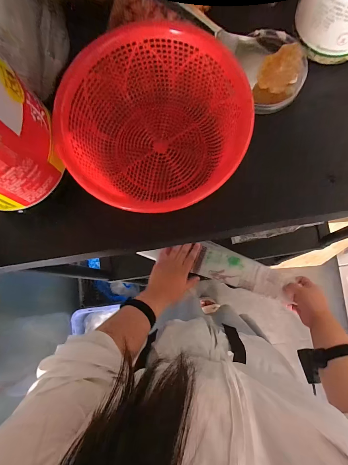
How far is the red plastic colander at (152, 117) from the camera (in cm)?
24.8
